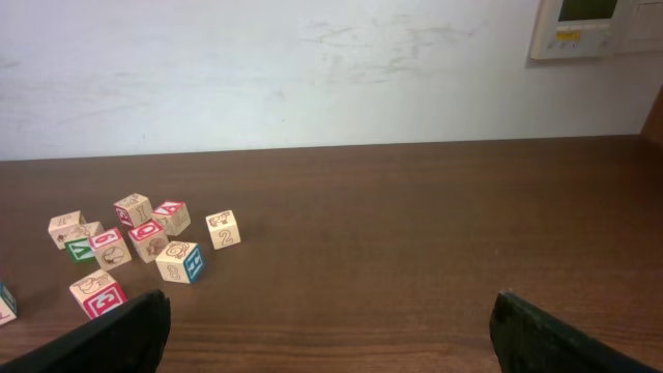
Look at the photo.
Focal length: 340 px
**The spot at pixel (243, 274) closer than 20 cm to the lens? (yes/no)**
no

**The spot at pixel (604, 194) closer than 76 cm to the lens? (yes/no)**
yes

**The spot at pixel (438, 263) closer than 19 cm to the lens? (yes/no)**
no

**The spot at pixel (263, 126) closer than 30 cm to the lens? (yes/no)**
no

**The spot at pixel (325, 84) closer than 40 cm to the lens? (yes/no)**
no

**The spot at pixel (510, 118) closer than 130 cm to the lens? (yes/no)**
yes

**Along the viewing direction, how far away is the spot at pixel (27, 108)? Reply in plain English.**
The estimated depth of the spot at pixel (27, 108) from the camera is 61.1 cm.

